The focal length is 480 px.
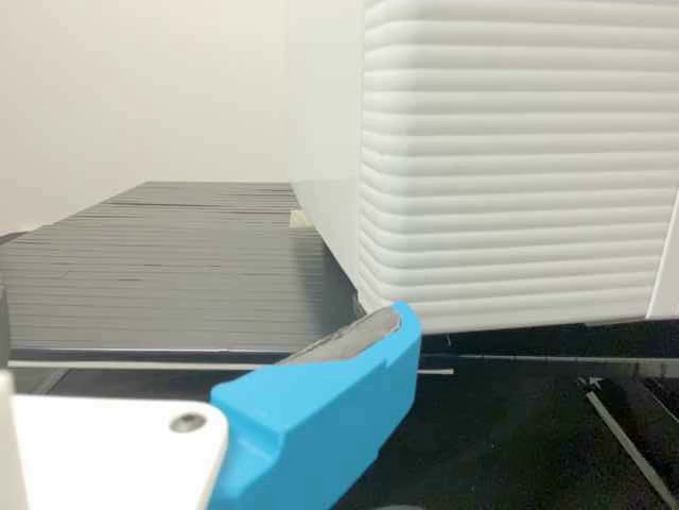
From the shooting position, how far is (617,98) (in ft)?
0.602

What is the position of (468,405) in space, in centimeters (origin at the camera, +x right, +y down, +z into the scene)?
(11.7, 13.6, 43.3)

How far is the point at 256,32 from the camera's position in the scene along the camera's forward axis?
789 mm

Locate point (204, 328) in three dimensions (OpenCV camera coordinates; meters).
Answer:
(-0.085, 0.047, 0.303)

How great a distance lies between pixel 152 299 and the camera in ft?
1.139

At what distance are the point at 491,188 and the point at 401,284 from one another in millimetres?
52

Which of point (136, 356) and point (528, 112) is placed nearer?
point (528, 112)

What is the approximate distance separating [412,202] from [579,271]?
0.082 metres

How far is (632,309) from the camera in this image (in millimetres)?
217

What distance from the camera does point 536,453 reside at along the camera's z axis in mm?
376

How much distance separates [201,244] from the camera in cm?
47.6

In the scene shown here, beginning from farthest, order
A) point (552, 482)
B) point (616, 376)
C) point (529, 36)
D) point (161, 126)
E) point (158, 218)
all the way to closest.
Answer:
point (161, 126) > point (158, 218) > point (552, 482) > point (616, 376) > point (529, 36)

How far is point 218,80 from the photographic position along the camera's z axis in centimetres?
81.4

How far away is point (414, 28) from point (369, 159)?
5.3 centimetres

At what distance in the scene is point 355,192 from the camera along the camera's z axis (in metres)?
0.227

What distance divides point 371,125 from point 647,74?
0.106 m

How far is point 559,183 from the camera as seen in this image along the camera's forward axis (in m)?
0.192

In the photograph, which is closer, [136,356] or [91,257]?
[136,356]

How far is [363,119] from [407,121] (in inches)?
1.21

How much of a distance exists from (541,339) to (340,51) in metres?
0.199

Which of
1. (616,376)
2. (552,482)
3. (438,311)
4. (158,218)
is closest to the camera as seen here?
(438,311)

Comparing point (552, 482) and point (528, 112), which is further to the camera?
point (552, 482)

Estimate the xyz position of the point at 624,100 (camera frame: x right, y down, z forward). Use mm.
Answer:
(109, -59, 184)
